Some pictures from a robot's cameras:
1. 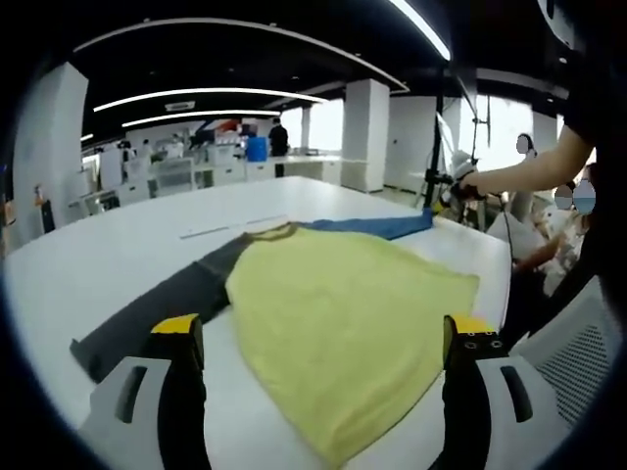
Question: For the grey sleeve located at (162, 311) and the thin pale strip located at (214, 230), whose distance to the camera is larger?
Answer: the thin pale strip

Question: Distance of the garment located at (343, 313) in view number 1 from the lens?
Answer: 9.9 in

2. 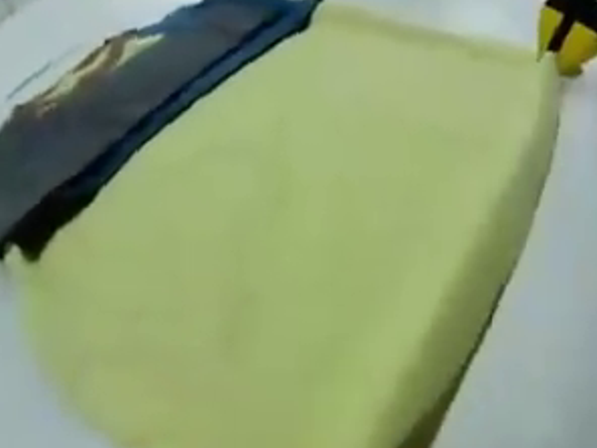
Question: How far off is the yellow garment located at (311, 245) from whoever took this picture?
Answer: 7.3 in

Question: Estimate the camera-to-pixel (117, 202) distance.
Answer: 8.6 in

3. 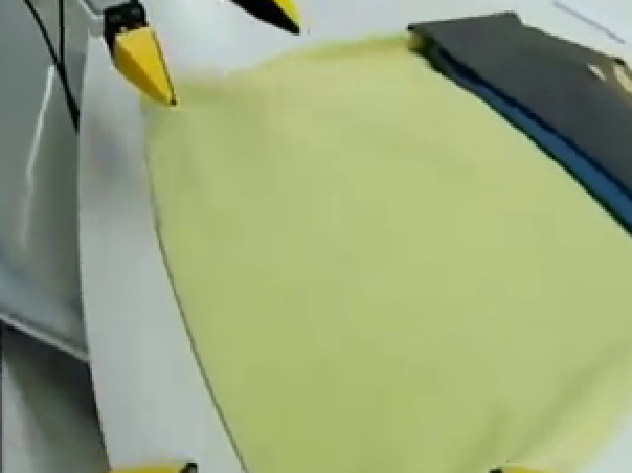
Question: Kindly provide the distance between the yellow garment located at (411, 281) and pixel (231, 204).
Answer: 4.4 in

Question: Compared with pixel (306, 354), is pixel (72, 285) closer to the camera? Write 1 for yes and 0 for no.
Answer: 0

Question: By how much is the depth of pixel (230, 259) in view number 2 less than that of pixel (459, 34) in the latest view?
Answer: 6.7 in

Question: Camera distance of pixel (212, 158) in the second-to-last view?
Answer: 9.2 in

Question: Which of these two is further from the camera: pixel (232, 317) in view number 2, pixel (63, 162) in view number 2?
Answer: pixel (63, 162) in view number 2

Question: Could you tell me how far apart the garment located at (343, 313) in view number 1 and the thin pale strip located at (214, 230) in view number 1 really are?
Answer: 15.0 in

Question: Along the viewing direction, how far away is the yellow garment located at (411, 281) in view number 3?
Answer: 8.1 in

